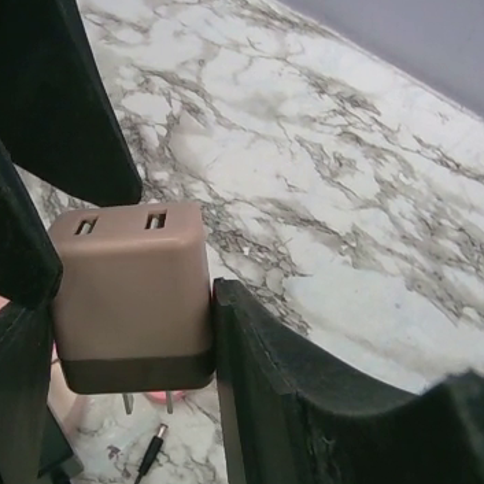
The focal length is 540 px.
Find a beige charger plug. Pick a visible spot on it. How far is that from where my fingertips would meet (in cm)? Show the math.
Where the fingertips would meet: at (143, 293), depth ≈ 14.9 cm
Beige charger plug: at (130, 274), depth ≈ 12.6 cm
Ahead = object depth − fingertip depth = 12.6 − 14.9 = -2.3 cm
Right of the fingertips ≈ -0.2 cm
Down from the fingertips ≈ -0.7 cm
Total distance = √(ahead² + right² + down²) = √((-2.3)² + (-0.2)² + (-0.7)²) = 2.4 cm
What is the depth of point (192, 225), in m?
0.13
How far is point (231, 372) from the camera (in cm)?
11.7
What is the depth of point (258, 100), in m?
0.58
